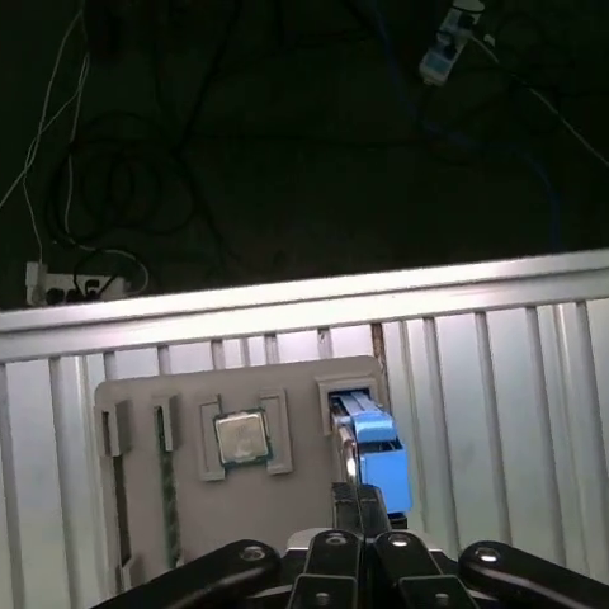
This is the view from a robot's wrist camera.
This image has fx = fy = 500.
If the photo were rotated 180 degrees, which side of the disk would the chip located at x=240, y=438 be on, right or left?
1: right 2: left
1
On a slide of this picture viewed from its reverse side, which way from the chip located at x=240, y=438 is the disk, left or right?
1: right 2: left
2
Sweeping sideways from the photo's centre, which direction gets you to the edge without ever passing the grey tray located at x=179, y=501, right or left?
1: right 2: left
1
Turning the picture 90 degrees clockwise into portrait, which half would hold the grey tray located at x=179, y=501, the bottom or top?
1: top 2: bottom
1
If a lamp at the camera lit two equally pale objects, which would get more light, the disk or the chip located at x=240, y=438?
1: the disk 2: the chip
1
